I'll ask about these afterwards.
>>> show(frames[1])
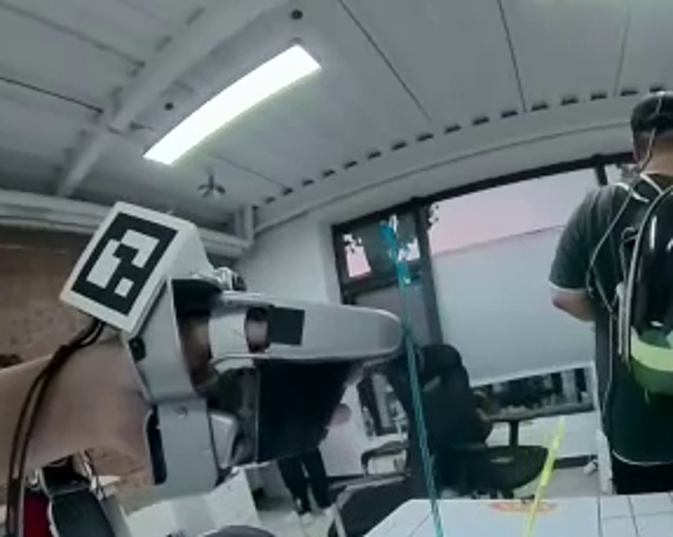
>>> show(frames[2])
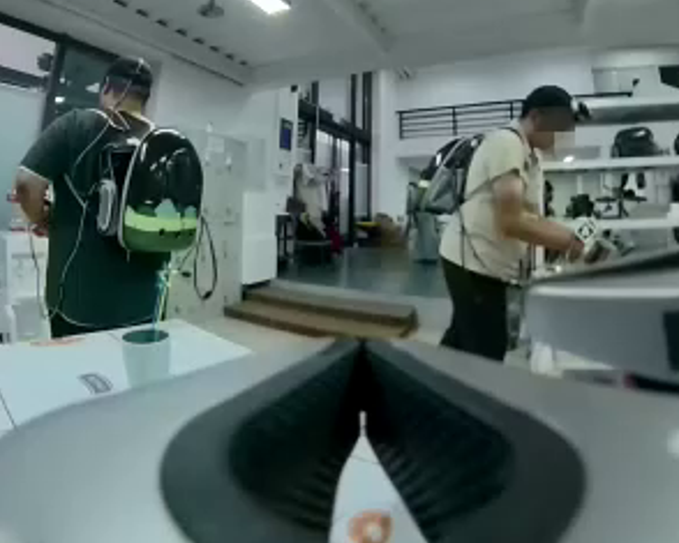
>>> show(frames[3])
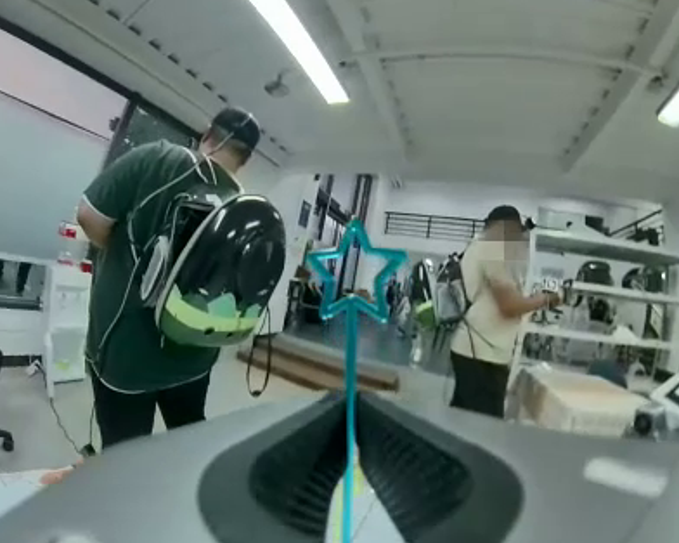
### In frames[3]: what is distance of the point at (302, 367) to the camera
2.79m

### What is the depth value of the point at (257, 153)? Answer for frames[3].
3.38m

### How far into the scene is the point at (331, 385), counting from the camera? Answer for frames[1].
0.22m

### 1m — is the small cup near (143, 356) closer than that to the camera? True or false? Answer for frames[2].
True

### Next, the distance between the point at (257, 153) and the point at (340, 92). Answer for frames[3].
1.99m

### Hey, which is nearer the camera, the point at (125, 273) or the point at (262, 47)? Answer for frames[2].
The point at (125, 273)

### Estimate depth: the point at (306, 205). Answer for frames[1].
3.83m

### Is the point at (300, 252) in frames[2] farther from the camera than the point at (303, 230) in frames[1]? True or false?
True

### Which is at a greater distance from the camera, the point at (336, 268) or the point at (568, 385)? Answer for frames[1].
The point at (336, 268)

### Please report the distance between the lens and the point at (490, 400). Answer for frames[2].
0.07m

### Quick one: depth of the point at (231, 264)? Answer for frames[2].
3.68m

